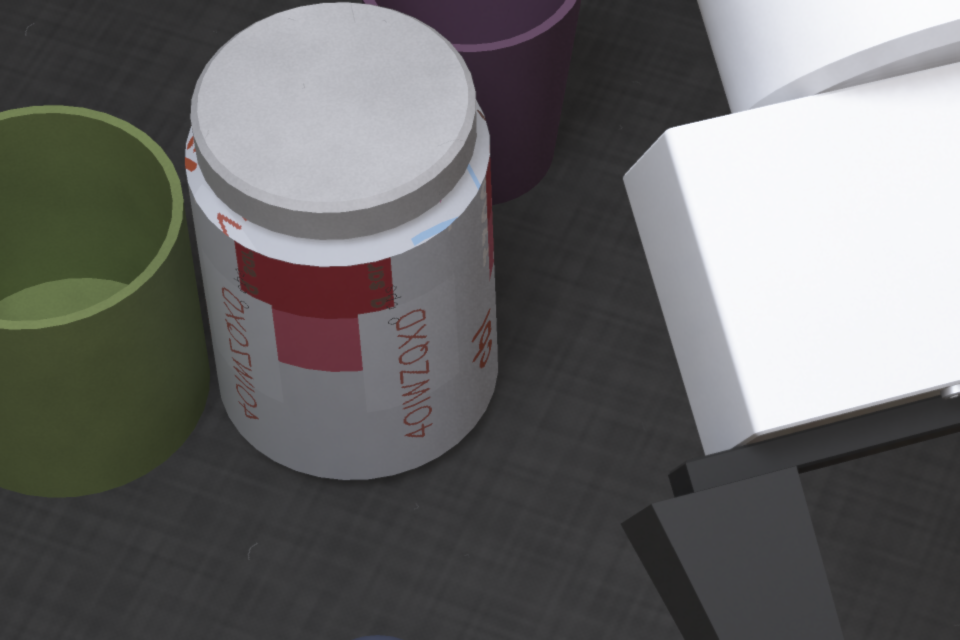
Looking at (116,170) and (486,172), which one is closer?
(486,172)

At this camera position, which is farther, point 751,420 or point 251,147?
point 251,147

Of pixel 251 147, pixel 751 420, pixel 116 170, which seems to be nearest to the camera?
pixel 751 420

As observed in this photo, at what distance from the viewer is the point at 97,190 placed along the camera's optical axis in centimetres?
91.9

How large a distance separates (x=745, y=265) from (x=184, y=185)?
49.1cm

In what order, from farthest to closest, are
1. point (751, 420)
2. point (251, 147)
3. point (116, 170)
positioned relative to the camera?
point (116, 170) > point (251, 147) > point (751, 420)

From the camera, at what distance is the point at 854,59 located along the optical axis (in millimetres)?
512

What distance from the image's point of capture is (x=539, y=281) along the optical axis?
952mm

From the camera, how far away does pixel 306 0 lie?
103.1 cm

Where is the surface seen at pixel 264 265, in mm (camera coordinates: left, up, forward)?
(58, 15, 830)

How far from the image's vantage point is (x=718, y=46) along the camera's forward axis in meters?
0.539

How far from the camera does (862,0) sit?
511 mm

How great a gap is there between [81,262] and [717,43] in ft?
1.446

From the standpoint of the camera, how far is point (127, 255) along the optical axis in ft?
3.080

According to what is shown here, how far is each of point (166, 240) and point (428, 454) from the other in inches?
4.02

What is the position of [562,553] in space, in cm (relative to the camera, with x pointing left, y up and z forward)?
(-2.4, -6.7, 88.9)

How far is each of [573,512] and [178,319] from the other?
0.127m

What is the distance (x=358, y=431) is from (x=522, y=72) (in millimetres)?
121

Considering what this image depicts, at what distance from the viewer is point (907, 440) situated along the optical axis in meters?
0.522

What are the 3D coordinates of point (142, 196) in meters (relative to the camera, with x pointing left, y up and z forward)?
(0.099, 0.036, 0.909)

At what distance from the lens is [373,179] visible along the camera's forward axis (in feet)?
2.677

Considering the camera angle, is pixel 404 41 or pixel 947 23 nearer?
pixel 947 23

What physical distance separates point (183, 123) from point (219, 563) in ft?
0.568
